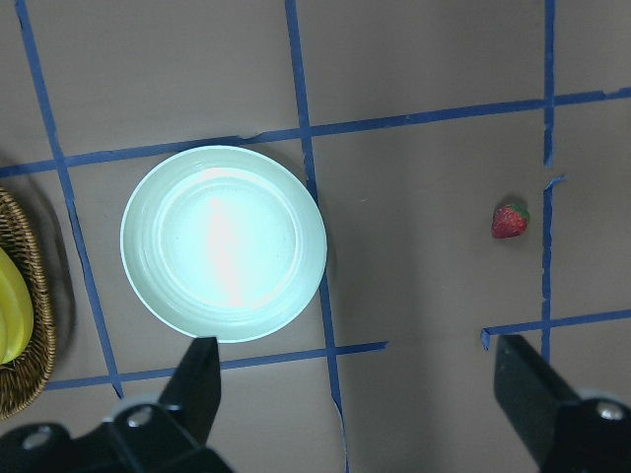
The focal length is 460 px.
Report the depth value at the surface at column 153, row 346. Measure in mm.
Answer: It's roughly 496 millimetres from the lens.
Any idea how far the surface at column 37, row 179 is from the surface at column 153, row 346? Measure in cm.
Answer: About 20.4 centimetres, straight-line.
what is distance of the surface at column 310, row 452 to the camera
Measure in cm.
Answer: Close to 53.9 centimetres.
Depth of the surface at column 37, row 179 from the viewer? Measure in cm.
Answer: About 44.7 centimetres from the camera.
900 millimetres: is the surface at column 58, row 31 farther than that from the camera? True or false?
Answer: false
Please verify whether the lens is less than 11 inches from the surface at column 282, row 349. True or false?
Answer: false
